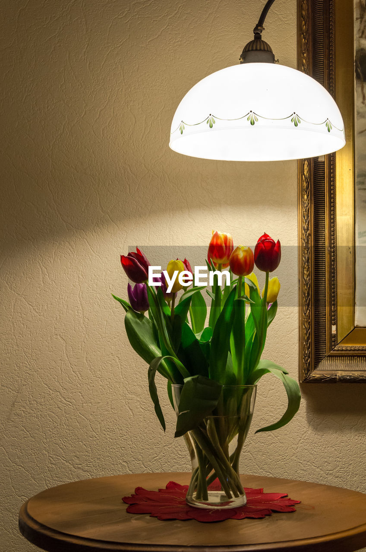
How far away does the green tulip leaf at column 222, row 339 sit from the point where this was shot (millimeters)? Looks like 1265 millimeters.
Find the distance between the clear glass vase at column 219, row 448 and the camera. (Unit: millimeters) I'd estimate 1249 millimeters.
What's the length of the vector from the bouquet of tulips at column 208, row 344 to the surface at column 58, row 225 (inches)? Looks like 24.5 inches.
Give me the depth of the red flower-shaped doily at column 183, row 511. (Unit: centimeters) It's 124.1 centimeters away.
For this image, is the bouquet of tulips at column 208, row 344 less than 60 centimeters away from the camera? no
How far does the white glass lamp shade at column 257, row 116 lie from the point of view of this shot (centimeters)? Maybe 128.4 centimeters.
